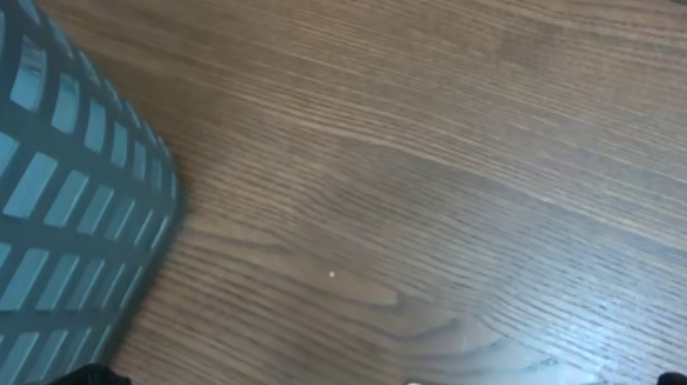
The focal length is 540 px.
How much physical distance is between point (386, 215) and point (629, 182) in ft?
0.513

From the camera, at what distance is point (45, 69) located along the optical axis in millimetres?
193

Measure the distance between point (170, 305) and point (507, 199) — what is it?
0.226 metres

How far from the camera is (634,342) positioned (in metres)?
0.307

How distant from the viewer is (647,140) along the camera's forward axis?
0.336m

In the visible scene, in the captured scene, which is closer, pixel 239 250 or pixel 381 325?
pixel 381 325

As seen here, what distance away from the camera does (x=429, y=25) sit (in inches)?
14.91

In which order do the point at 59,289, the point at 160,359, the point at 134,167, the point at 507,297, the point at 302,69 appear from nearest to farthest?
the point at 59,289 → the point at 134,167 → the point at 507,297 → the point at 160,359 → the point at 302,69

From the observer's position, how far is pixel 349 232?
0.350 m

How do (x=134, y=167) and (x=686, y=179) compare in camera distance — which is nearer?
(x=134, y=167)

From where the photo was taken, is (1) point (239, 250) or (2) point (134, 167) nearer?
(2) point (134, 167)

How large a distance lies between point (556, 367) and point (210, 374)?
0.210m

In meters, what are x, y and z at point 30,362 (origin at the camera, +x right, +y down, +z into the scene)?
(-0.137, 0.075, 0.245)

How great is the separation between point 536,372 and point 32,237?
0.878 feet

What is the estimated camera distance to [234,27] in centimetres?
40.0

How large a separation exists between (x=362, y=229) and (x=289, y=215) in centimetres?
4.9

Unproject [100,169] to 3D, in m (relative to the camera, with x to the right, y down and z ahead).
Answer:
(-0.103, -0.010, 0.239)

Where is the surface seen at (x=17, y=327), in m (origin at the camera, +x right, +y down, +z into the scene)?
(-0.131, 0.055, 0.226)

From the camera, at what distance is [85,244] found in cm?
24.9

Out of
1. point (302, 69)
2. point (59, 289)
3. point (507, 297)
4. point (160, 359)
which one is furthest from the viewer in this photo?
point (302, 69)

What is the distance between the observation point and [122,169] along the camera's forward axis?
256 mm

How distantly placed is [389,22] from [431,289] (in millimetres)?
188

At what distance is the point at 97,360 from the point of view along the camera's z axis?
1.060 ft
